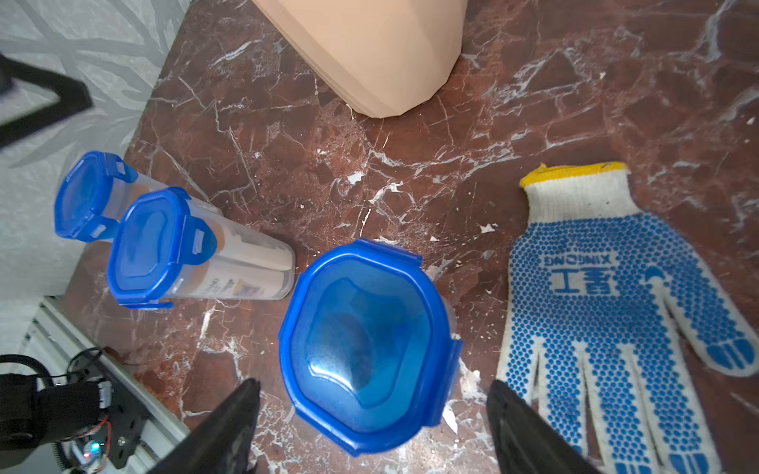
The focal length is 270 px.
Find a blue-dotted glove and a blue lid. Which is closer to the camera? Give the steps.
Blue-dotted glove: pixel (602, 267), depth ≈ 21.2 cm
Blue lid: pixel (370, 351), depth ≈ 11.9 cm
Comparison: 11.9 < 21.2
Closer: blue lid
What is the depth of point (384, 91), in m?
0.271
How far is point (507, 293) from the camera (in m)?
0.238
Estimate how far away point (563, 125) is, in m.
0.249
